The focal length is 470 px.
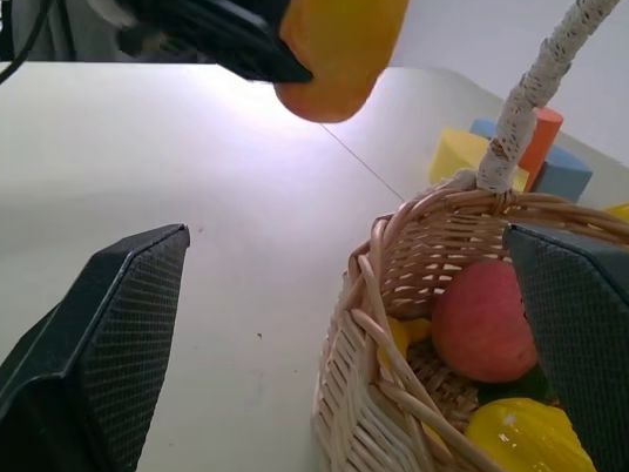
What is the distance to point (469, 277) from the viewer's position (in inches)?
10.61

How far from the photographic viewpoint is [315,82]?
8.77 inches

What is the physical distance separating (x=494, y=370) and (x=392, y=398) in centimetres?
13.3

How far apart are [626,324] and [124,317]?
0.238 ft

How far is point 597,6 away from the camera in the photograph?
0.602 feet

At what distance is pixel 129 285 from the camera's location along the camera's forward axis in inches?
2.76

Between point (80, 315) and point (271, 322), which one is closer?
point (80, 315)

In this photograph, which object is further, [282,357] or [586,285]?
[282,357]

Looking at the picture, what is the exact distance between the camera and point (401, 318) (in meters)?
0.28

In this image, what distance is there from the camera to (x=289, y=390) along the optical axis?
0.839 ft

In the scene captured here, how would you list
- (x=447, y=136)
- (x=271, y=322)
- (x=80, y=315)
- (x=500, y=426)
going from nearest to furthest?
(x=80, y=315), (x=500, y=426), (x=271, y=322), (x=447, y=136)

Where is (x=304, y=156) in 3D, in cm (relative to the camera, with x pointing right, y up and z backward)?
(-1.1, 8.5, -49.2)

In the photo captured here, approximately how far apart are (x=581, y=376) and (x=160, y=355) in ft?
0.24

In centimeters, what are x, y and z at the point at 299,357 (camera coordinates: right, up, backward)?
(-0.9, -7.1, -27.4)

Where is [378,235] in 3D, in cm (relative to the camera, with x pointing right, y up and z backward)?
(2.8, 0.0, -20.8)

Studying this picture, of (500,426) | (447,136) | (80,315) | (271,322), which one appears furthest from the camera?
(447,136)

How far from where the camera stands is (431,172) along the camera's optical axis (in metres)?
0.50

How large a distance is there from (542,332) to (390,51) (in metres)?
0.16

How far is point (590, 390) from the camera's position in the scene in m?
0.07

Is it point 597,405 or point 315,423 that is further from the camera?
point 315,423

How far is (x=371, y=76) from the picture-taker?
0.23 metres

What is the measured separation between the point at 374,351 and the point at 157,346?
3.54 inches

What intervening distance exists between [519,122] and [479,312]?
102 mm
